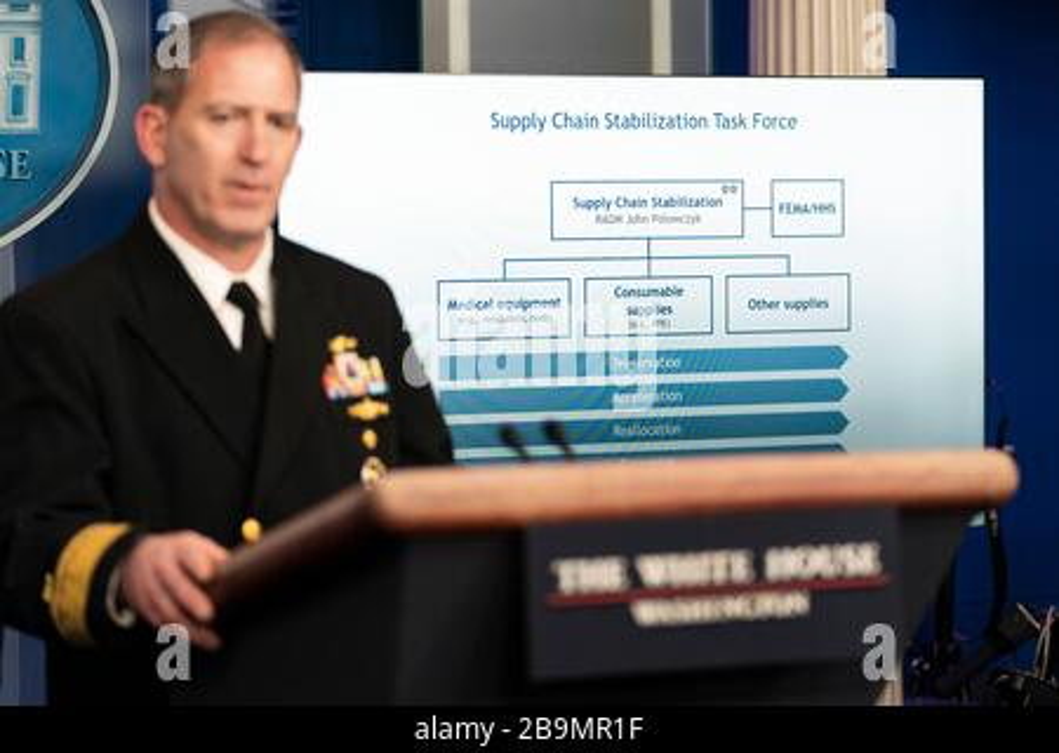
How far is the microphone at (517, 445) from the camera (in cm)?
294.7
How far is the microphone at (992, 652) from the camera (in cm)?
578.9
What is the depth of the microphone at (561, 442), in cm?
299.8
